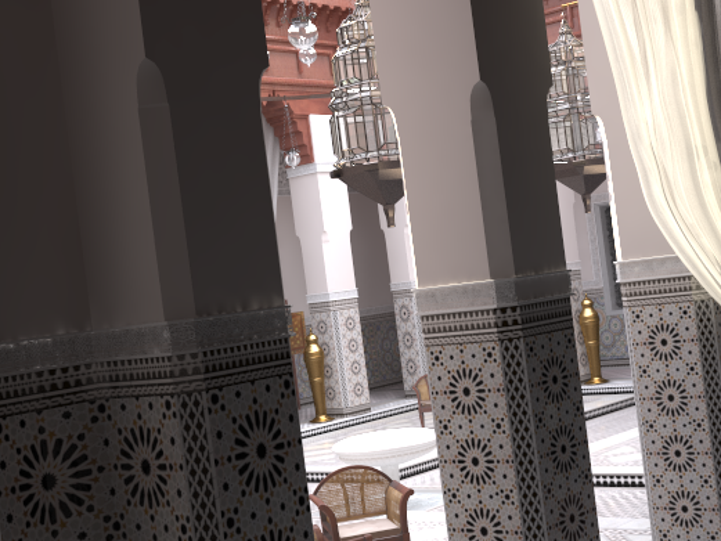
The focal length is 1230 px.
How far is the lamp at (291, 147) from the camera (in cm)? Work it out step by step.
Edge pixels: (287, 102), (288, 168)
Real size ≈ 33.3 cm
Apparent size = √((288 − 287)² + (168 − 102)²) = 66 px
Depth = focal length × real size / apparent size = 1230 × 33.3 / 66 = 620.6 cm
